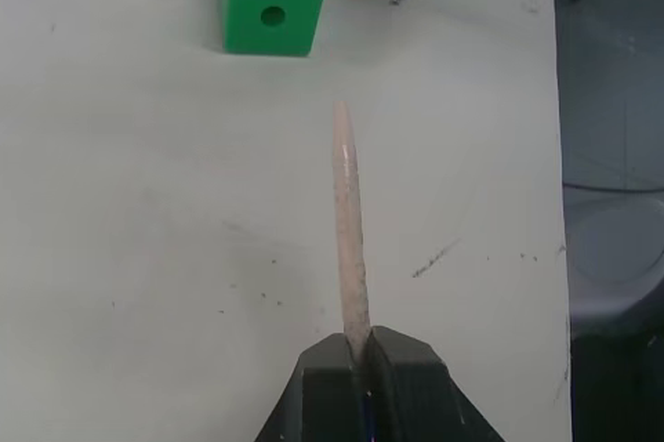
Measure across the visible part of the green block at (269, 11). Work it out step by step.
Actual size ~ 2.9 cm
Opposite edges: (222, 11), (319, 11)
Size in pixels = 319 - 222 = 97 px
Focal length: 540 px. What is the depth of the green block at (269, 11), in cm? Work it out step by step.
Depth = focal length * actual size / size in pixels = 540 * 2.9 / 97 = 16.1 cm
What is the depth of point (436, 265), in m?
0.155
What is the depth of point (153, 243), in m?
0.141
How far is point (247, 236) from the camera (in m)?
0.147
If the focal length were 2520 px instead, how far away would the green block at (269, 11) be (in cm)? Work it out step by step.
Depth = focal length * actual size / size in pixels = 2520 * 2.9 / 97 = 75.3 cm
